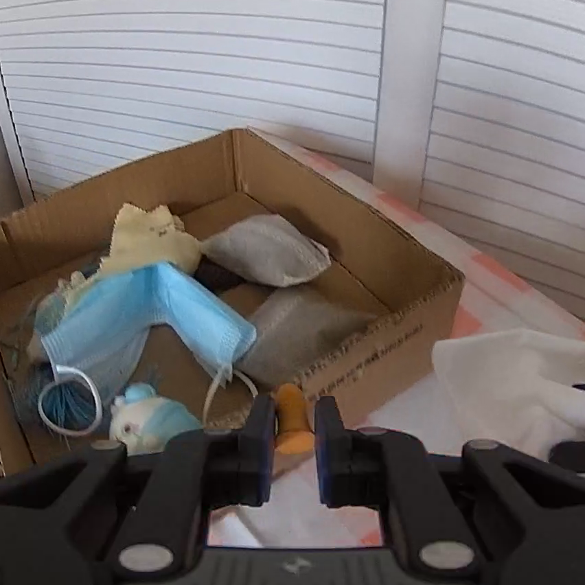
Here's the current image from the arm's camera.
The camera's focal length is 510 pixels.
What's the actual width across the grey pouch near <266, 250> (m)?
The width of the grey pouch near <266, 250> is 0.049 m.

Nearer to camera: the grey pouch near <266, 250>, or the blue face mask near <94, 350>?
The nearer to the camera, of the grey pouch near <266, 250> and the blue face mask near <94, 350>, is the blue face mask.

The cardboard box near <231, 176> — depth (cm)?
Measured from the camera, the cardboard box near <231, 176> is 44.7 cm away.

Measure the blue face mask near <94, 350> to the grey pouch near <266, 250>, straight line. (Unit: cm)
The blue face mask near <94, 350> and the grey pouch near <266, 250> sit about 12.8 cm from each other.

